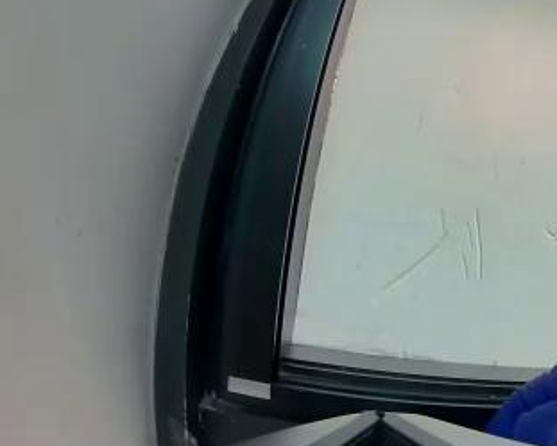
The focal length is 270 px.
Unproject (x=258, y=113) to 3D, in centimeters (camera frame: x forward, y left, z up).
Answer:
(25.2, 2.0, 9.7)

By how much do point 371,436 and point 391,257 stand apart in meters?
0.203

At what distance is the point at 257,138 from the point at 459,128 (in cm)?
22.1

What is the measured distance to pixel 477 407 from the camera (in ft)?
0.406

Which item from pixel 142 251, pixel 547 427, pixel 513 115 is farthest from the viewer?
pixel 513 115

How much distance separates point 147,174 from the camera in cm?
21.3

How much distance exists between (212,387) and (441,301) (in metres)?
0.233

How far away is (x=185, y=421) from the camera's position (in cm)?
18.7

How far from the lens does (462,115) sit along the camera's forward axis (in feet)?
0.876

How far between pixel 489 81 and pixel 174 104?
34.9 cm

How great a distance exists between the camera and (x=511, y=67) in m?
0.264

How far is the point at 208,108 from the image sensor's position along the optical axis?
24.7 cm

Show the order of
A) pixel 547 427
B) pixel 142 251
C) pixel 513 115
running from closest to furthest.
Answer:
pixel 547 427
pixel 142 251
pixel 513 115

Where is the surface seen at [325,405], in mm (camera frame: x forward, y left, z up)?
(166, -26, -130)

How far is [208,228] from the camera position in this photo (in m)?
0.226

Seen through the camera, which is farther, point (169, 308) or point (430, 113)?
point (430, 113)

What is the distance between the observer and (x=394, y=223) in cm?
26.2

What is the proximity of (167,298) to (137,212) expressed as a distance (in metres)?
0.068

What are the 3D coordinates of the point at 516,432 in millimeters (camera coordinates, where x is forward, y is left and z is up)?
(80, -125, -114)

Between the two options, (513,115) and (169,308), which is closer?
(169,308)

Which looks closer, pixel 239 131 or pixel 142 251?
pixel 142 251

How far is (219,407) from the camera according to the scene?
7.96 inches

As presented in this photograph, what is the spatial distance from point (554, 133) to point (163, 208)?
43.1cm
